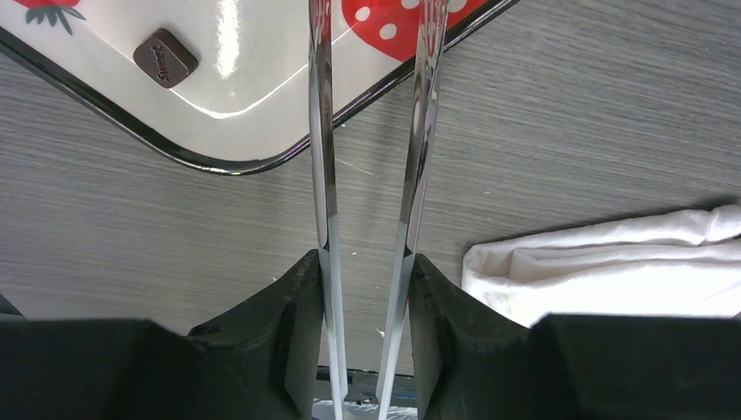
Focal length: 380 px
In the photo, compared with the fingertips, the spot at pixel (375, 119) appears higher.
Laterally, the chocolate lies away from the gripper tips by 8 cm left.
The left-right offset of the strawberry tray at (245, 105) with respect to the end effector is 5 cm left.
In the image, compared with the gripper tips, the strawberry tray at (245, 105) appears higher.
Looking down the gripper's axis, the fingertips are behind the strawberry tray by 6 cm.
